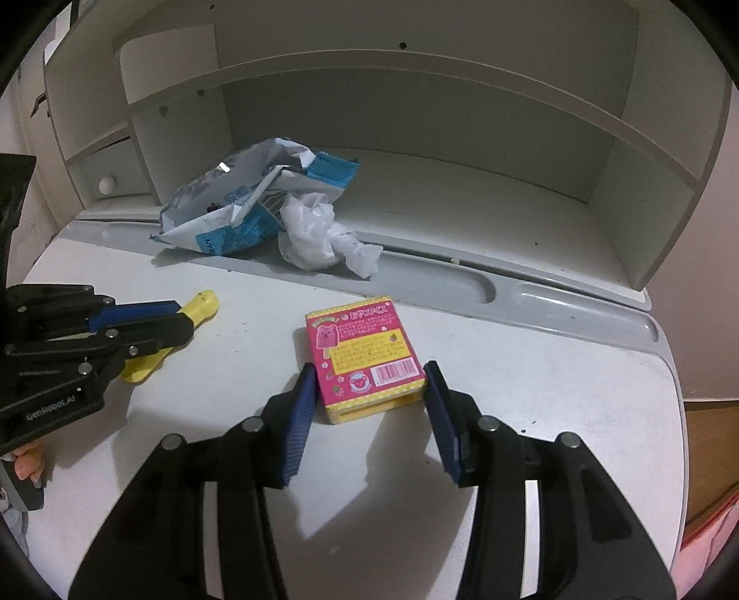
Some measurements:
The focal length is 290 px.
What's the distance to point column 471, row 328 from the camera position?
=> Around 15.3 cm.
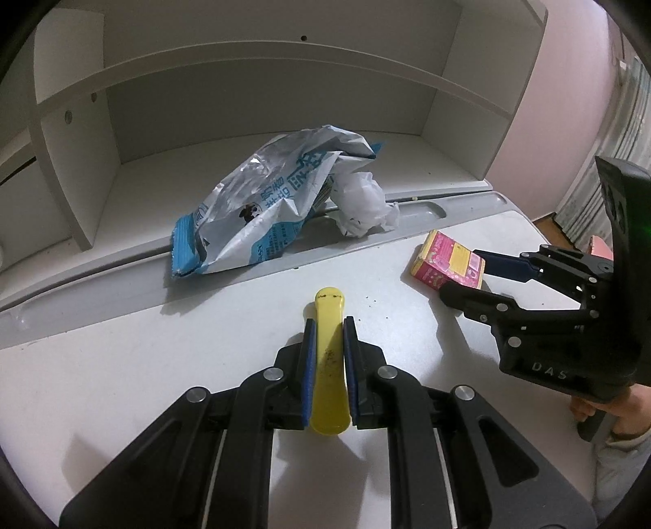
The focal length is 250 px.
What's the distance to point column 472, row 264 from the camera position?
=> Around 16.7 cm.
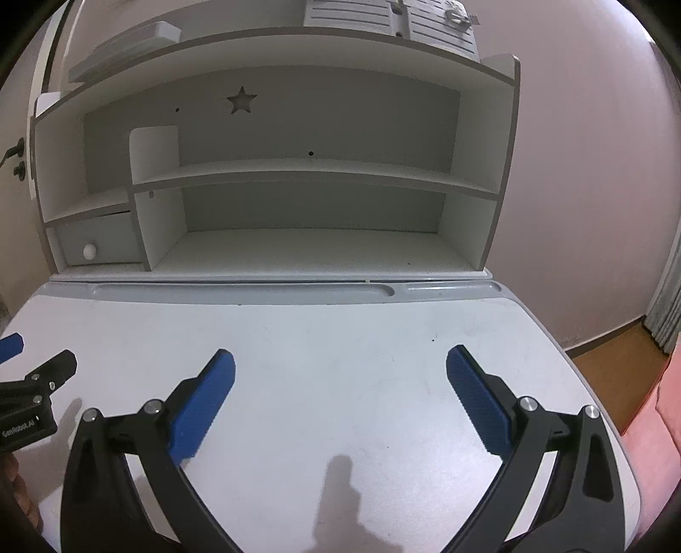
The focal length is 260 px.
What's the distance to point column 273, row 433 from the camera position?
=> Around 16.1 cm.
